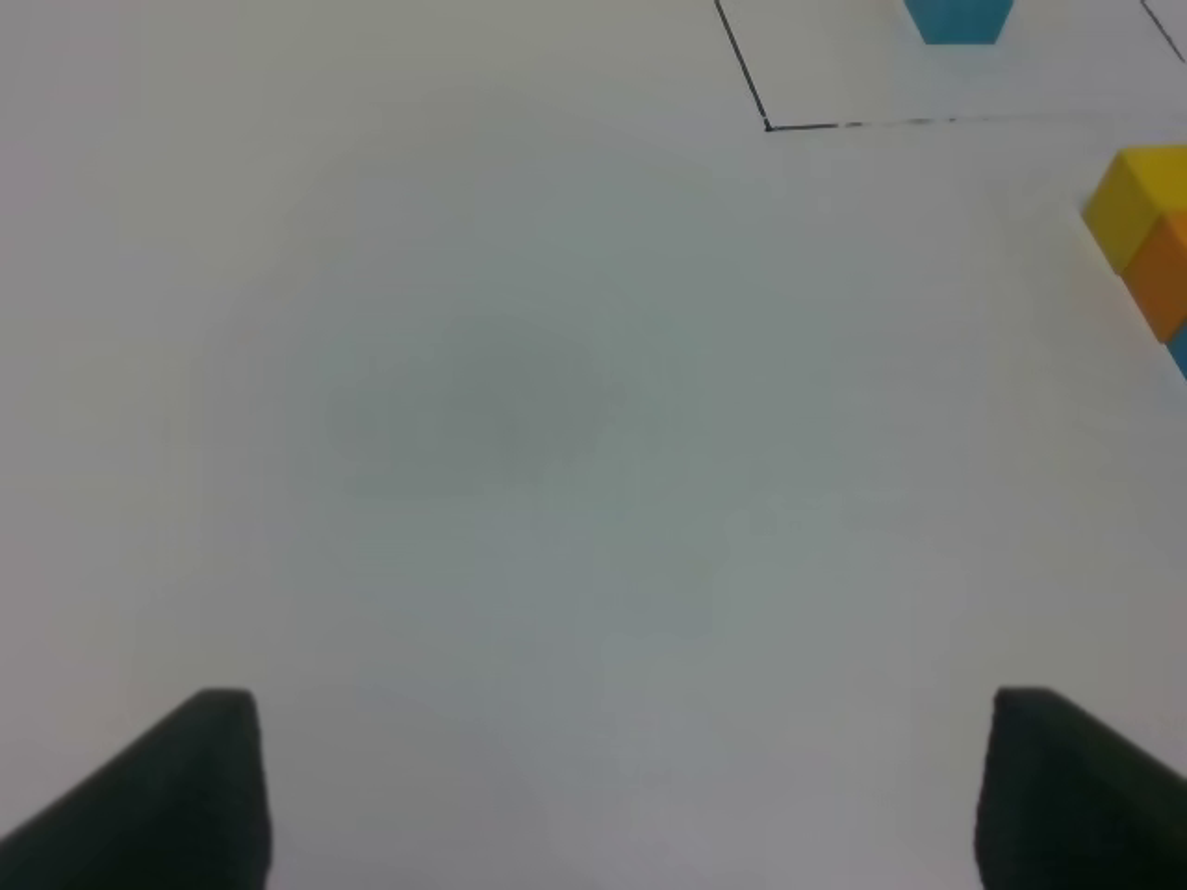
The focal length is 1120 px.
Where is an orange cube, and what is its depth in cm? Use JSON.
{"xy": [1156, 277], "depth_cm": 46.8}
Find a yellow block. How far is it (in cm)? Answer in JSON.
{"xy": [1143, 186], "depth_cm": 46.6}
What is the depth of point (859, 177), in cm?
51.3
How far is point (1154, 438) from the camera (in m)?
0.442
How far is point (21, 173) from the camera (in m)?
0.470
